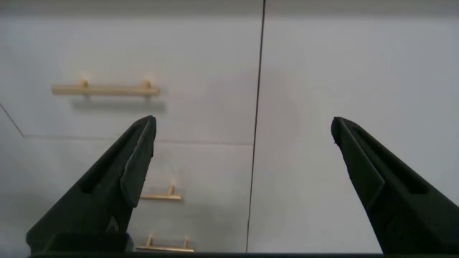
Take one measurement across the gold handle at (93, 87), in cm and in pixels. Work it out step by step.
Real span ≈ 14.1 cm
Endpoints: (51, 87), (158, 88)
Span in the image = √((158 - 51)² + (88 - 87)²) = 107 px
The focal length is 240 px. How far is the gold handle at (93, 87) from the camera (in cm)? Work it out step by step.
Depth = focal length × real span / span in the image = 240 × 14.1 / 107 = 31.6 cm
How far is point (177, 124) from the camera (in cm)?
35.8
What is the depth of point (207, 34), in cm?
26.7
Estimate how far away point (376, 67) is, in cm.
28.3
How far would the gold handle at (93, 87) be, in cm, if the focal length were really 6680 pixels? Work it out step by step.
Depth = focal length × real span / span in the image = 6680 × 14.1 / 107 = 880.3 cm
